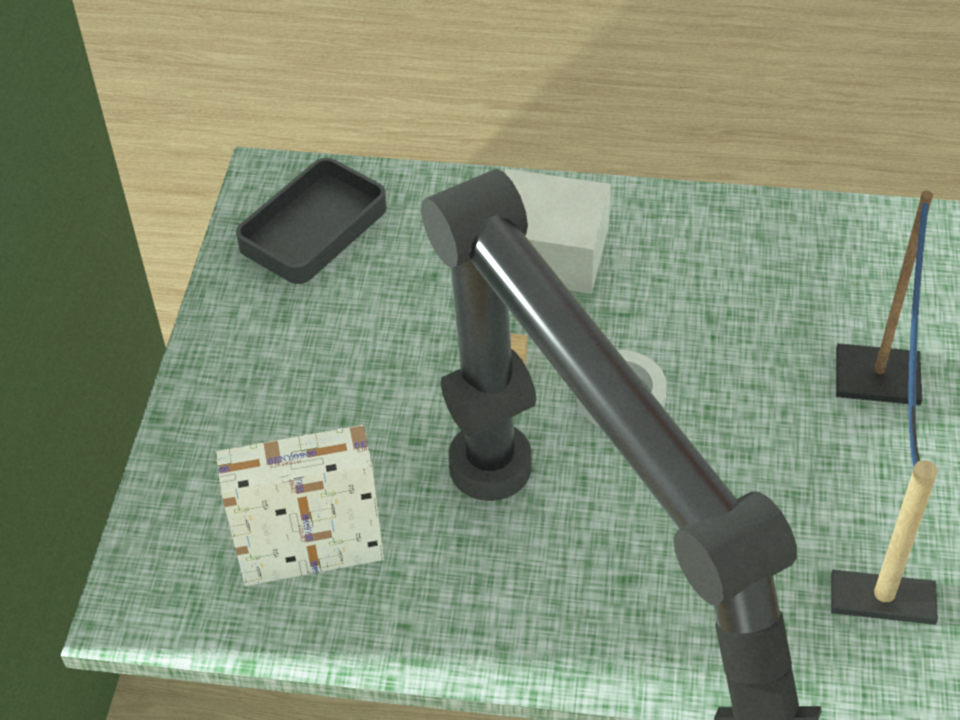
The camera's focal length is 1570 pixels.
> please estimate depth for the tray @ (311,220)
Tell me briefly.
The depth is 2.13 meters.
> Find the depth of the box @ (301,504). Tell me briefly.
Close to 1.66 meters.
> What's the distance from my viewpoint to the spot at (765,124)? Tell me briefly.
Maybe 3.35 meters.
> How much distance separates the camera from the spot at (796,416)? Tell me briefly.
Roughly 1.90 meters from the viewpoint.
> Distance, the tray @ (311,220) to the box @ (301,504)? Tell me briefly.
Around 0.58 meters, point to point.
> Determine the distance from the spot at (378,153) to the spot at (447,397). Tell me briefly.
approx 1.65 meters
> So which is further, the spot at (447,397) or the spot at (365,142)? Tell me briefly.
It would be the spot at (365,142).
